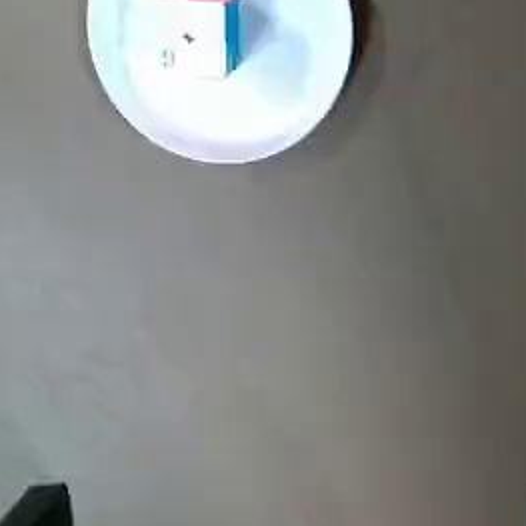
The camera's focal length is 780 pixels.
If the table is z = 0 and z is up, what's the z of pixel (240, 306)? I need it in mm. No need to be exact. 0
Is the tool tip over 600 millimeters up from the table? no
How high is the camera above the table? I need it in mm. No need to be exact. 552
